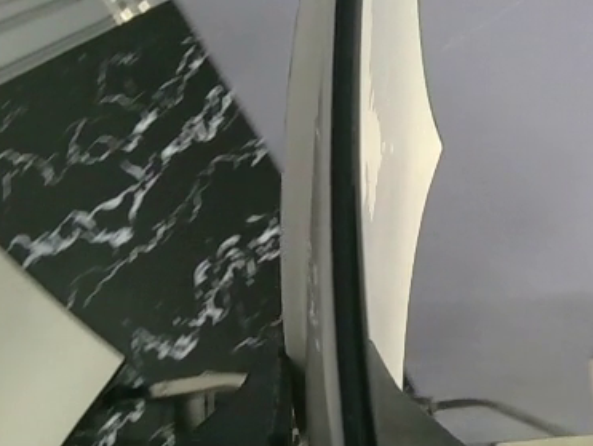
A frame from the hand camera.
Compared with point column 266, row 29, is point column 109, row 251 farther from the camera?
No
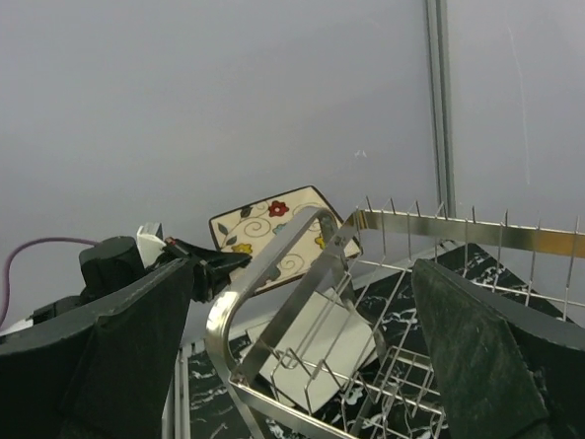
Compared with point column 329, row 200, is point column 464, row 56 farther from the camera?
No
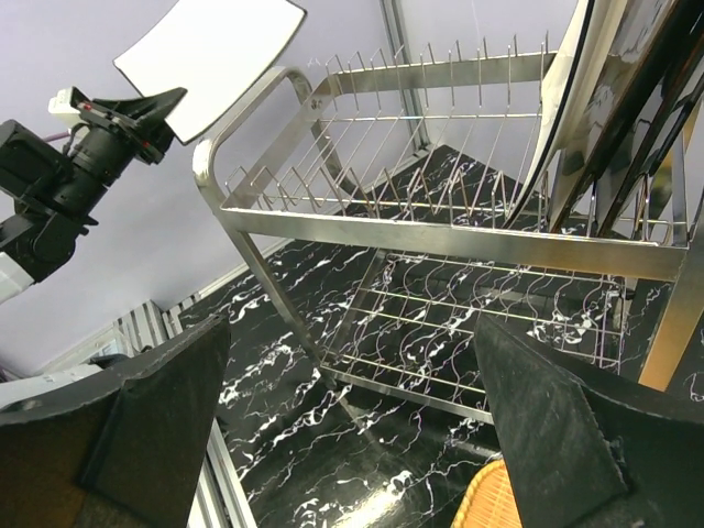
Compared with point column 590, row 351, is point column 293, row 142 farther from the camera?
No
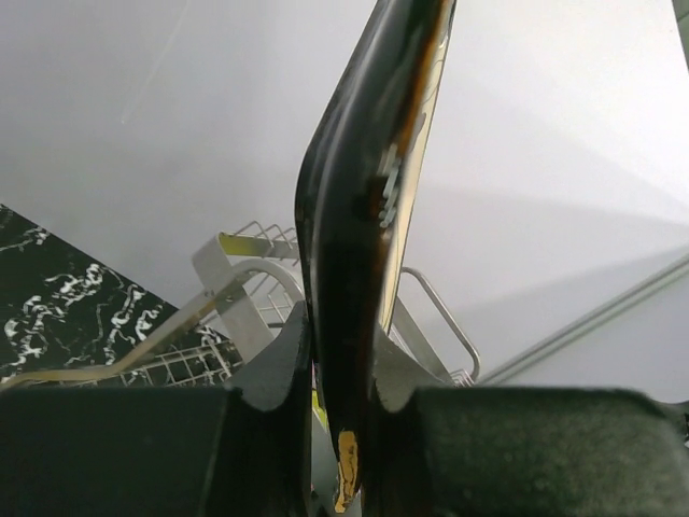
Compared with point column 71, row 107, is point column 306, row 379 farther from the camera?
No
